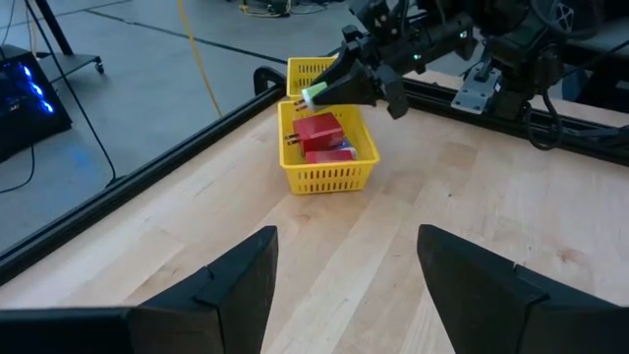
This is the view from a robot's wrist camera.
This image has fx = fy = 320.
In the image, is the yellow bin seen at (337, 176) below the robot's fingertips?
No.

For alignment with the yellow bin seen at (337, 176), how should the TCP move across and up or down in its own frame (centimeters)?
The gripper should go 1.3 cm right and 6.7 cm down.

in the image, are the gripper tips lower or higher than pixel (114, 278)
The gripper tips are higher in the image.

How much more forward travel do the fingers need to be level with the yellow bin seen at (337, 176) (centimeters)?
25.5 cm more.

